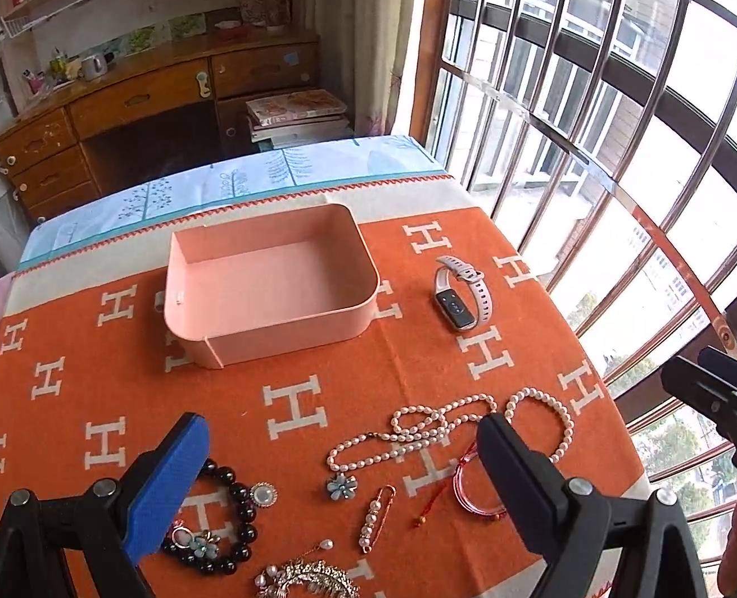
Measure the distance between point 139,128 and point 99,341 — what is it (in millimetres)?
1194

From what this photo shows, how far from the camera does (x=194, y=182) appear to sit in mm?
428

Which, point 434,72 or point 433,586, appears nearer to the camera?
point 433,586

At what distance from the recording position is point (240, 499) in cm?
20.0

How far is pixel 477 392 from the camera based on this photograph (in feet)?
0.907

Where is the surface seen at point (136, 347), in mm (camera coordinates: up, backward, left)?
(-44, -268, 216)

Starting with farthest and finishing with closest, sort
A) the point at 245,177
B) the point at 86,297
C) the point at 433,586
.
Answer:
the point at 245,177 → the point at 86,297 → the point at 433,586

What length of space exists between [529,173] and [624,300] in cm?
112.3

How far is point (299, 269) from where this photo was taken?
338 millimetres

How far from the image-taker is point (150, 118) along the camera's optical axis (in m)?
0.950

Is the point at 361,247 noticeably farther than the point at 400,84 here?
No

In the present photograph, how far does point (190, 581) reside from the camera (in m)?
0.159

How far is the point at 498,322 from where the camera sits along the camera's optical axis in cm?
32.3

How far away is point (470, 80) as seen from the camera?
0.704 m

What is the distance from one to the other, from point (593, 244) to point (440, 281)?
42.8 cm

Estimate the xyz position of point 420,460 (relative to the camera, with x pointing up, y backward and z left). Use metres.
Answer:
(-0.121, -0.239, -0.041)

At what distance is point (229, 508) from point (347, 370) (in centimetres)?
14.6

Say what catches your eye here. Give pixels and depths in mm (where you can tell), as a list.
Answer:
- empty pink box (270, 285): 323 mm
- wooden desk (157, 106): 831 mm
- pearl pin (376, 514): 208 mm
- orange H-patterned cloth (298, 403): 258 mm
- pearl bracelet (551, 415)
- pearl necklace (410, 432)
